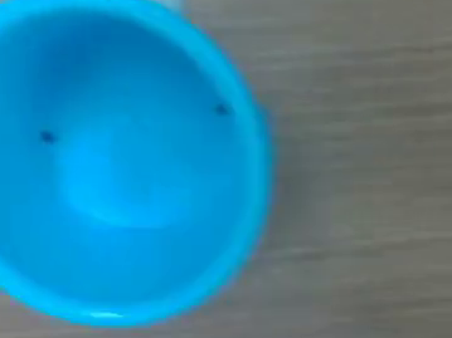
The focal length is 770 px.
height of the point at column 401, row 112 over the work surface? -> It's 0.0 cm up.
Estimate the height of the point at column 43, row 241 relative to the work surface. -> It's 4.5 cm up.
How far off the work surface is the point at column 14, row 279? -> Its height is 7.5 cm.
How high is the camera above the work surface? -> It's 28.2 cm up.
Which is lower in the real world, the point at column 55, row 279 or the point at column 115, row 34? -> It's the point at column 115, row 34.
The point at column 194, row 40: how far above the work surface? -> It's 7.5 cm up.
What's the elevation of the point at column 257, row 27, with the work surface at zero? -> Its height is 0.0 cm.
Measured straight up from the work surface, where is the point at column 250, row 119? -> Its height is 7.6 cm.
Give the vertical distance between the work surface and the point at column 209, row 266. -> Its height is 7.4 cm.
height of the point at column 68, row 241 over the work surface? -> Its height is 3.3 cm.
